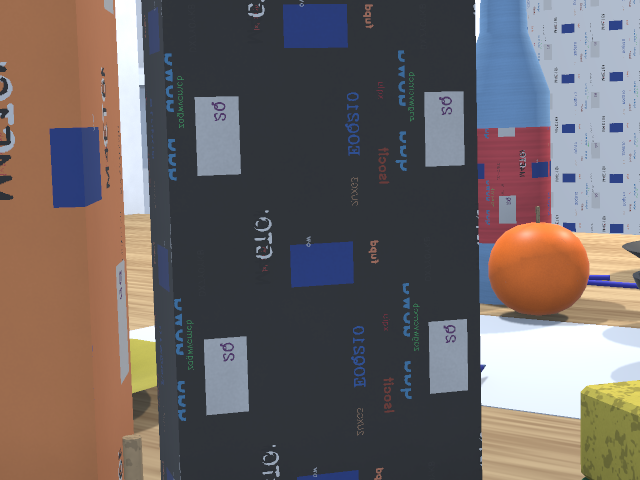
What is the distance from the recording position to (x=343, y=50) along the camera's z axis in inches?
13.10

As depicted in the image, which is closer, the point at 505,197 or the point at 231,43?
the point at 231,43

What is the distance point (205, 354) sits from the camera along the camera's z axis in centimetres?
32.9

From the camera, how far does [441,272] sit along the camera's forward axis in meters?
0.346

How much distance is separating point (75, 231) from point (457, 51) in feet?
0.394

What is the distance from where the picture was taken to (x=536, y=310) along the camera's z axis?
2.417 feet

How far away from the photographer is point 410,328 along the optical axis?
345 millimetres

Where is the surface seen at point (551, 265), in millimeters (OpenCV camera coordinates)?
(137, 15, 723)

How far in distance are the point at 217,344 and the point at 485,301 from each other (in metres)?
0.496

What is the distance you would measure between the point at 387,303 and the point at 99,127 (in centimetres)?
11.1

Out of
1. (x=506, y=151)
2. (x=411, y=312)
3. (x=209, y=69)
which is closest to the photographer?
(x=209, y=69)

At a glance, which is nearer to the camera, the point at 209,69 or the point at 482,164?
the point at 209,69

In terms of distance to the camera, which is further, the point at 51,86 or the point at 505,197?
the point at 505,197

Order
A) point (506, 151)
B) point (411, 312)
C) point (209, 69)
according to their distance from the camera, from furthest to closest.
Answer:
point (506, 151) → point (411, 312) → point (209, 69)

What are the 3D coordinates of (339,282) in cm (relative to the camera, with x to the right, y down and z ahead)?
(0.5, 1.2, 33.8)

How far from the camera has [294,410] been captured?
338 mm

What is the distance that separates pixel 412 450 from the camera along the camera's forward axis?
349 millimetres

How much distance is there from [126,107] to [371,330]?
4.517 feet

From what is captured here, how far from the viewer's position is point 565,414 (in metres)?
0.504

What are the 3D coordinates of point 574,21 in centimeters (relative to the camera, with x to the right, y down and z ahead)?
(86.8, -74.5, 418.0)

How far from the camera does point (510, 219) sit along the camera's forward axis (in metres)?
0.795

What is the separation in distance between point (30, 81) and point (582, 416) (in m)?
0.200

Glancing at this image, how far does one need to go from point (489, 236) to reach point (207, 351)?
0.493 metres
